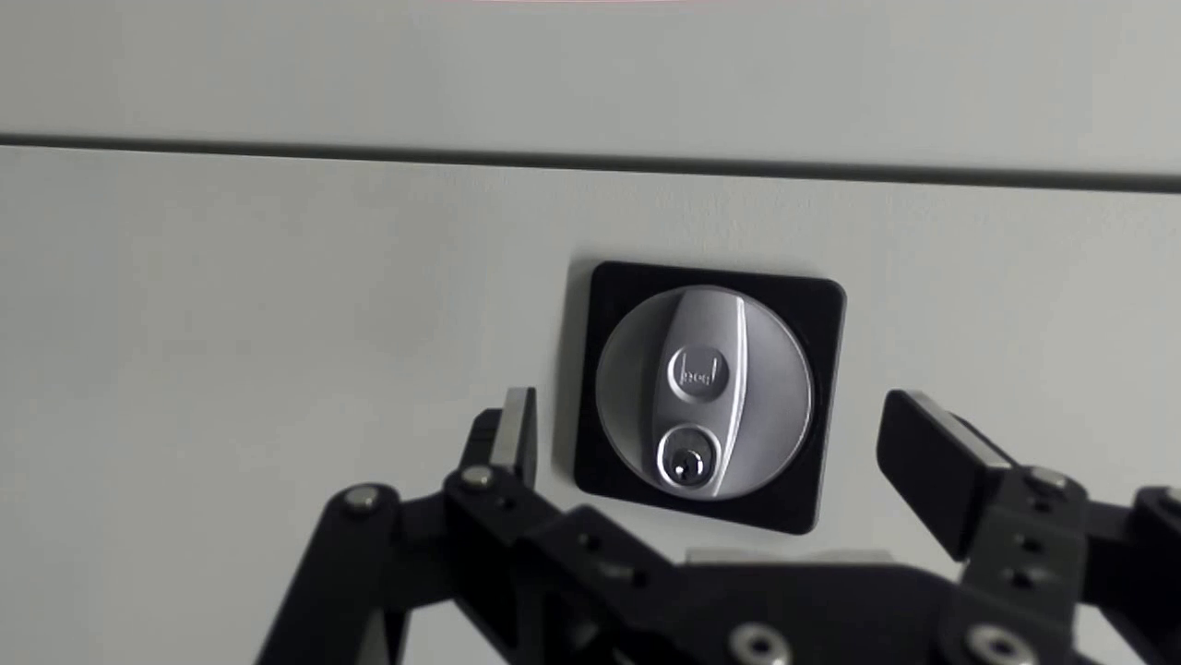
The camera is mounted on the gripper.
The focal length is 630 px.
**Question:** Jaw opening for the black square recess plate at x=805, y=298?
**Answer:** 0.086 m

